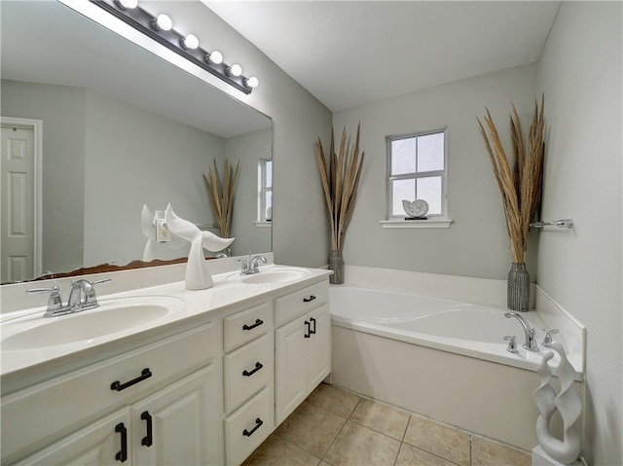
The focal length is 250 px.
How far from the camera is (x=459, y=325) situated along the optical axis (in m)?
2.06

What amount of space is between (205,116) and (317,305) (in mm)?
1398

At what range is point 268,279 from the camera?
1712mm

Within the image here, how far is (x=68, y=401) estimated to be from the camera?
62 cm

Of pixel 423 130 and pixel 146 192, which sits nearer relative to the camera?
pixel 146 192

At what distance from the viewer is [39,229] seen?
0.95 meters

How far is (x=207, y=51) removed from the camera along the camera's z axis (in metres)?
1.55

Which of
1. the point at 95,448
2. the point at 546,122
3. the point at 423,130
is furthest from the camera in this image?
the point at 423,130

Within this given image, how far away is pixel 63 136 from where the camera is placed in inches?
39.6

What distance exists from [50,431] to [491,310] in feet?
7.99

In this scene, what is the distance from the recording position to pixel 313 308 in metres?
1.59

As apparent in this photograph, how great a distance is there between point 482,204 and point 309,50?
6.21 ft

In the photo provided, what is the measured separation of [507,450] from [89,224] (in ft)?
7.65

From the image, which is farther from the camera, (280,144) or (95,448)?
(280,144)

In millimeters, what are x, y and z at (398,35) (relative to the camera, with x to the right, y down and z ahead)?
(602, -1366, 1733)

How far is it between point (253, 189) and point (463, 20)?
69.2 inches

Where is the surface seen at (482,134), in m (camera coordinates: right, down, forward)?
(1.40, -0.81, 2.06)

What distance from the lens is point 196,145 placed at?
152cm

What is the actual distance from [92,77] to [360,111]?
2267 millimetres

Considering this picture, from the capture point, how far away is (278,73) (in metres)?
2.11

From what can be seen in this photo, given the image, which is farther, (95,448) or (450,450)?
(450,450)

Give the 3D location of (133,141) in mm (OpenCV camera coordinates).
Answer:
(-883, -455, 1246)

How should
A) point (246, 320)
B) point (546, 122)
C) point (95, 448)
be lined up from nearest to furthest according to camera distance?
point (95, 448)
point (246, 320)
point (546, 122)
